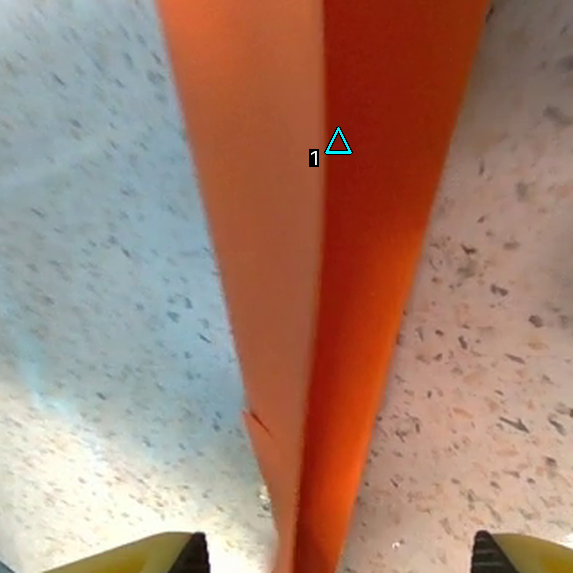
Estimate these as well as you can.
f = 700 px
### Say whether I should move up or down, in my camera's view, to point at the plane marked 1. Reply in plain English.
Up, toward the plane marked 1.

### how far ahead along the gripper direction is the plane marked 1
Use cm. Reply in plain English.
4.5 centimetres forward.

